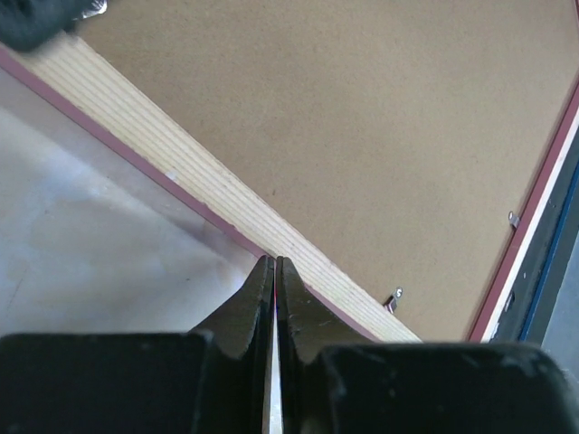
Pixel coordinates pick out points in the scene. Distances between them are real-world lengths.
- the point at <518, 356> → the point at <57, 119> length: 12.8 cm
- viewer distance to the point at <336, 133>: 18.0 cm
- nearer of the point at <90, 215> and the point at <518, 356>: the point at <518, 356>
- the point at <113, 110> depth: 11.0 cm
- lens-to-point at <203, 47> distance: 13.4 cm
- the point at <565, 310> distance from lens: 46.3 cm
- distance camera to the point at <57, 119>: 11.5 cm
